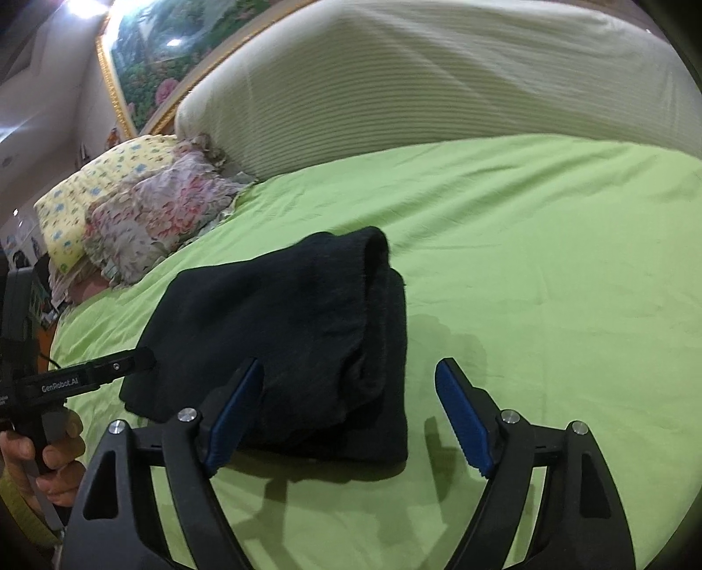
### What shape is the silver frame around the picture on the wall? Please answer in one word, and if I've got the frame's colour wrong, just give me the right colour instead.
Gold

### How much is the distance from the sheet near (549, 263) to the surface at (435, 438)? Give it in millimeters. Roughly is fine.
169

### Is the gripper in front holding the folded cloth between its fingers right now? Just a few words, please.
No, its fingers are open

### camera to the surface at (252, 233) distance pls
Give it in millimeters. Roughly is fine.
427

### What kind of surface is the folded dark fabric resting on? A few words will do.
A bed with a green sheet

